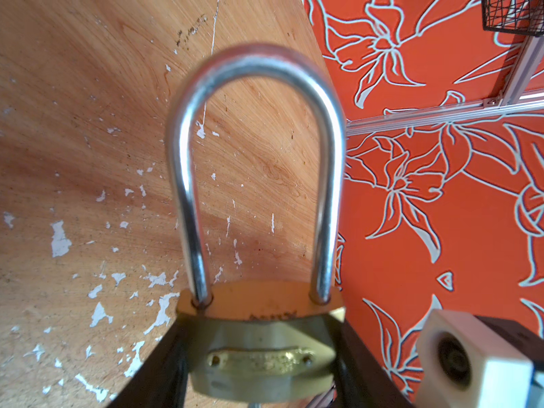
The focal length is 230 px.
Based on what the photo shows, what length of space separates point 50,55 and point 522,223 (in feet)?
2.761

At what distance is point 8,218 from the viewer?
11.2cm

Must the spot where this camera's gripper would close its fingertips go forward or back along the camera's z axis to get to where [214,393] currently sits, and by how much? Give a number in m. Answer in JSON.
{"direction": "back", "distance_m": 0.017}

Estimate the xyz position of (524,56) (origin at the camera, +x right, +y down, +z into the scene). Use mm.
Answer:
(519, -285, 495)

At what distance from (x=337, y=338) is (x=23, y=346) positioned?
0.540 feet

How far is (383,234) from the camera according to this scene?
69.7 centimetres

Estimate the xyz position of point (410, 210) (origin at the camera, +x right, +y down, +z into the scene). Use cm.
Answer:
(39.2, 1.6, 68.0)

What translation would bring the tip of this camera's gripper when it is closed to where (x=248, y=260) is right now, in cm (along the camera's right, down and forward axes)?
(-2.5, 2.0, 20.3)

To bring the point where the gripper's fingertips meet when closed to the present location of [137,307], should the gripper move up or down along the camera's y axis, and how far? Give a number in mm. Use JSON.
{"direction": "down", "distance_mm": 27}

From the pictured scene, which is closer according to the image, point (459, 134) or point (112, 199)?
point (112, 199)

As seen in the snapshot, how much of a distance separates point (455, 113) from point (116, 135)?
0.839m

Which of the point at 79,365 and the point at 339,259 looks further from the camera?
the point at 339,259

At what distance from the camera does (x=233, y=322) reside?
72 mm

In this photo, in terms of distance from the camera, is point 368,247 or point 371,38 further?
point 368,247

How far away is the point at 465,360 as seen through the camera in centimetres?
11.1

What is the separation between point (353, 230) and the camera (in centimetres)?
74.0

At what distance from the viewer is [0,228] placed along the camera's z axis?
0.360ft

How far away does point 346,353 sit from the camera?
8.1 cm

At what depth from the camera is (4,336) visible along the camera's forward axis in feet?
0.369

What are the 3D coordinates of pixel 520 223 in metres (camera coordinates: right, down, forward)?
(0.572, 0.041, 0.566)

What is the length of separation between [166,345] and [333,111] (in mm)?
86

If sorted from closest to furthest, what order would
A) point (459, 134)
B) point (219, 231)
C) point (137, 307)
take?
point (137, 307) → point (219, 231) → point (459, 134)

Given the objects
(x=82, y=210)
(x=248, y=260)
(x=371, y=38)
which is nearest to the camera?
(x=82, y=210)

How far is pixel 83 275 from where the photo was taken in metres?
0.142

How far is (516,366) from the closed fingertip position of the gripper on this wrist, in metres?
0.100

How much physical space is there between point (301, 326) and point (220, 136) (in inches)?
8.45

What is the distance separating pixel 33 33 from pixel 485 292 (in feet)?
2.677
